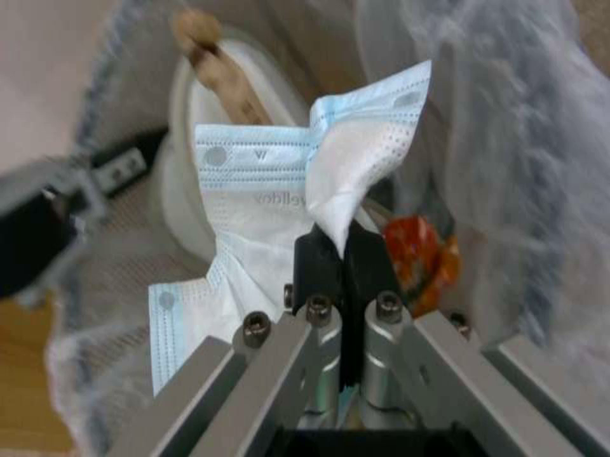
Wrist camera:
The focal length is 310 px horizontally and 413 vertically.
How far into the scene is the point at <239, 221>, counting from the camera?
~0.162 m
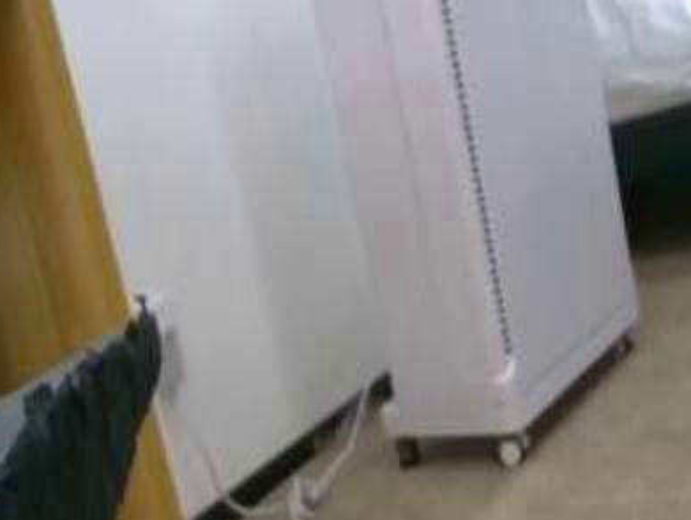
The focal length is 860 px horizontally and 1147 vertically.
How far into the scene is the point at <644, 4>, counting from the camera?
~2.253 m
